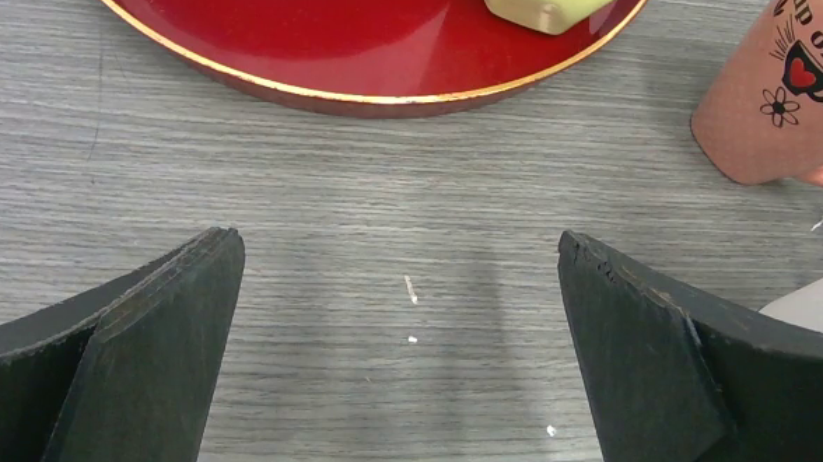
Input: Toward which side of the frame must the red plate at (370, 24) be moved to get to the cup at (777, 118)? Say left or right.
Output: right
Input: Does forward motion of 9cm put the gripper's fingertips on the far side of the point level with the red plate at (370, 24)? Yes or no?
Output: no
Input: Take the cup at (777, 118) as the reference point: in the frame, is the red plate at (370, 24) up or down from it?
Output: up
